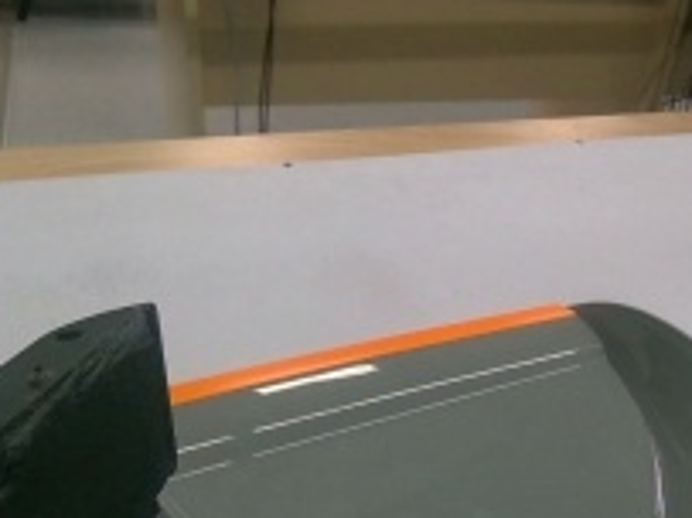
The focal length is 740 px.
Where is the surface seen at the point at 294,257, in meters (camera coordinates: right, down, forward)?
(-0.021, 0.000, 0.330)

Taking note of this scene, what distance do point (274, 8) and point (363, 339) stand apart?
135.1cm

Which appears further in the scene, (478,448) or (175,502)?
(478,448)

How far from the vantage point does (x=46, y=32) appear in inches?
136.49

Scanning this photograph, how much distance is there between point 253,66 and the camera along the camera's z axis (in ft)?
5.10

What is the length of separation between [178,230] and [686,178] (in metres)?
0.30

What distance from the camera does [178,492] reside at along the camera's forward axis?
0.20 meters

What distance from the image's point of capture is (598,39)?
5.536 feet

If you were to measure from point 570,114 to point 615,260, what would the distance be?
152.0 cm

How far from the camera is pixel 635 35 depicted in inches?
67.16

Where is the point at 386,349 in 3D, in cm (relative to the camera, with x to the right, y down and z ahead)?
(1.5, 3.2, 26.3)

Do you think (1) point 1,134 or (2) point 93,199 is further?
(1) point 1,134

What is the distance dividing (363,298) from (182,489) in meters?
0.12

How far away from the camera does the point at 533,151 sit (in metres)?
0.47

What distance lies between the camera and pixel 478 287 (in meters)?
0.31

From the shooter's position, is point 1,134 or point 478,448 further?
point 1,134

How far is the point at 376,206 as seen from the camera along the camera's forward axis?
380mm
